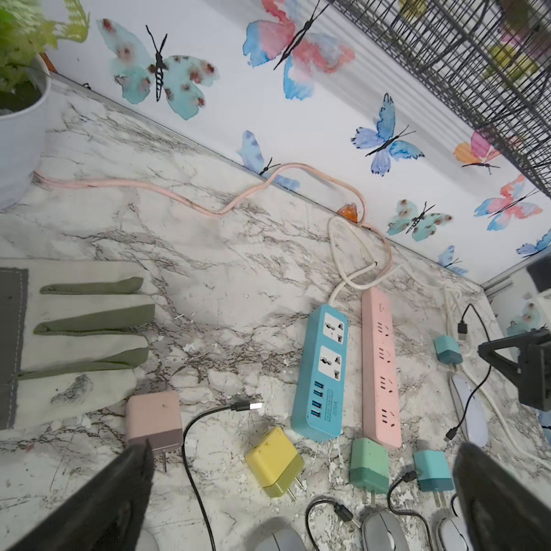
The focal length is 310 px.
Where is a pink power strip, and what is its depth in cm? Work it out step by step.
Position in the image: (377, 335)
Edges: (371, 287), (383, 446)
Size in the image = √((383 − 371)² + (446 − 287)²) = 159 px
True size ≈ 22.4 cm
Depth = focal length × true size / size in the image = 310 × 22.4 / 159 = 43.7 cm
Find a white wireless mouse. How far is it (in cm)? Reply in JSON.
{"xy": [475, 429], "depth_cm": 51.5}
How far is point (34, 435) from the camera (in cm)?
23.3
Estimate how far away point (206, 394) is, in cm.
31.5
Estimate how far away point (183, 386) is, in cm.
30.8
